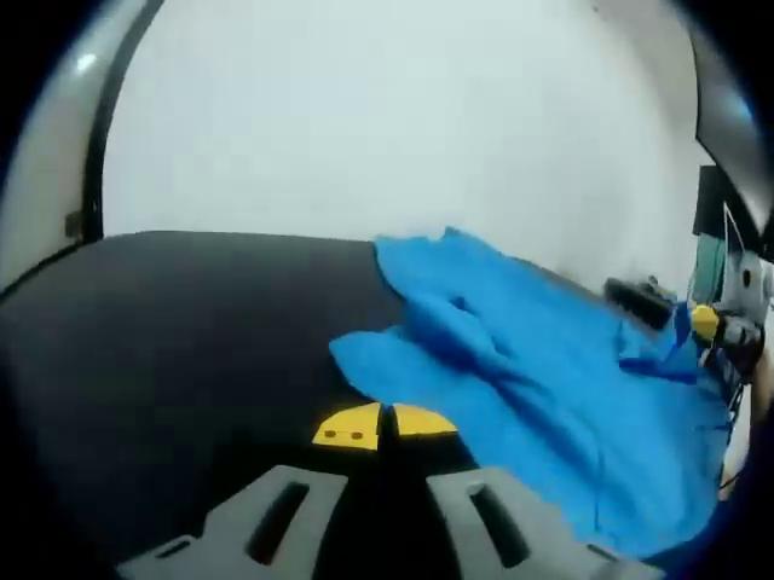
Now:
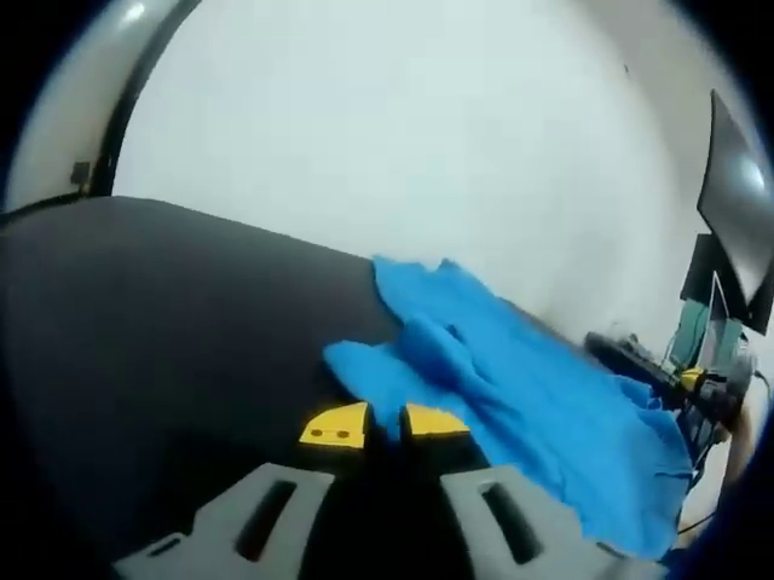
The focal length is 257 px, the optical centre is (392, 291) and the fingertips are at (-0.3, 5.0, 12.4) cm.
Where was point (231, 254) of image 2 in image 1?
[226, 267]
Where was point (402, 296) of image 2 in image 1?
[407, 275]
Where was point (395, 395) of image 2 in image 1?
[408, 383]
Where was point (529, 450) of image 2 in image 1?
[559, 428]
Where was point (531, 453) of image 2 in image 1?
[562, 432]
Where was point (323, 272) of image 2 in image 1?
[321, 266]
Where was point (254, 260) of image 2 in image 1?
[249, 268]
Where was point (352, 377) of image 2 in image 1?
[362, 369]
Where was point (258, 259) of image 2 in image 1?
[253, 266]
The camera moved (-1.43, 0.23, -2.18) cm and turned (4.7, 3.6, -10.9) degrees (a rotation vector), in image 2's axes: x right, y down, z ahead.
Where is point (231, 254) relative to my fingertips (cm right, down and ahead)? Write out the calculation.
Match in image 1: (226, 267)
Lens distortion: too large to triangulate
Estimated depth ≈ 26.5 cm
Right of the camera ≈ -19.6 cm
Down from the camera ≈ -4.5 cm
Offset = (right, down, depth) - fingertips = (-19.6, -4.5, 26.5) - (-0.3, 5.0, 12.4) = (-19.3, -9.5, 14.1) cm
Between the fingers? no
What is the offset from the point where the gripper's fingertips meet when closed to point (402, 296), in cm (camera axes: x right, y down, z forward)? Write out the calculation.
Match in image 1: (407, 275)
Lens distortion: too large to triangulate
Estimated depth ≈ 36.6 cm
Right of the camera = (x - centre x) · depth / focal length = (402 - 392) · 36.6 / 257 = 1.4 cm
Down from the camera = (y - centre y) · depth / focal length = (296 - 291) · 36.6 / 257 = 0.7 cm
Offset = (right, down, depth) - fingertips = (1.4, 0.7, 36.6) - (-0.3, 5.0, 12.4) = (1.7, -4.3, 24.2) cm
Between the fingers? no
